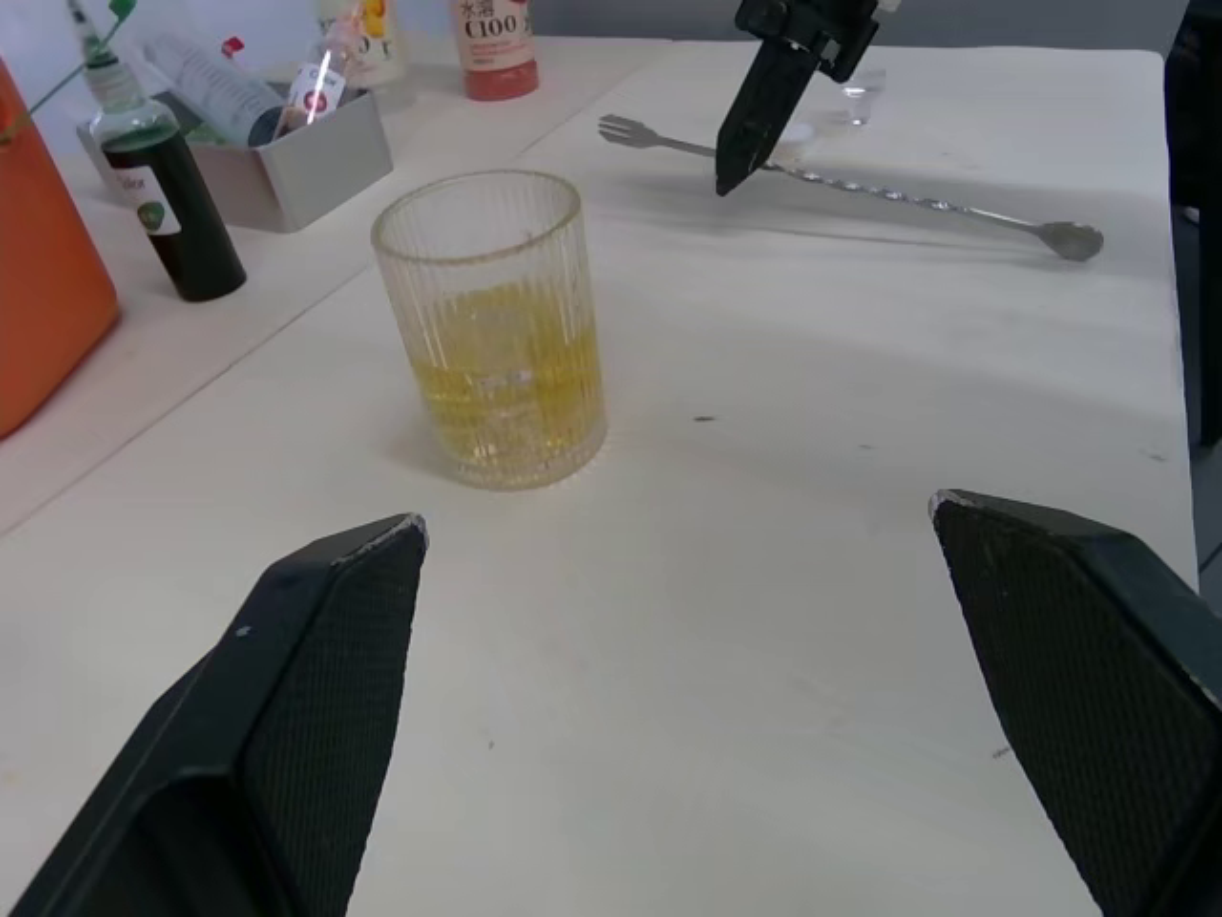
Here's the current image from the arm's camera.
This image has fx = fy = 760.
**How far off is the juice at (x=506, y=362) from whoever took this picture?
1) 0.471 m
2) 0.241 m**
2) 0.241 m

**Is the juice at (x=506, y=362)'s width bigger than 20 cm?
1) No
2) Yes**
1) No

